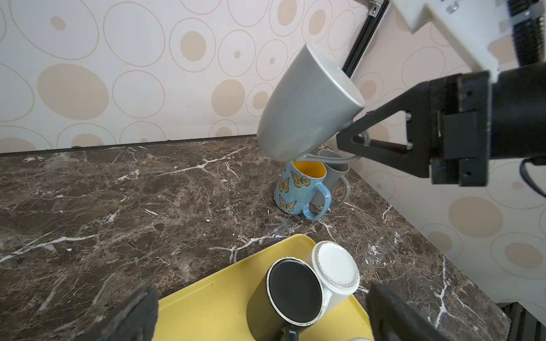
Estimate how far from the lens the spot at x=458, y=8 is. 147 mm
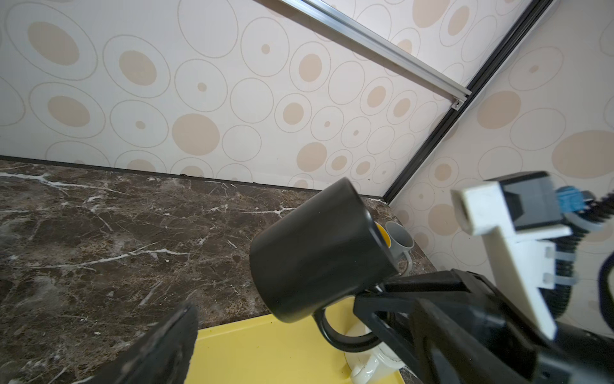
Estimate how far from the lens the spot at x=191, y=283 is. 377 mm
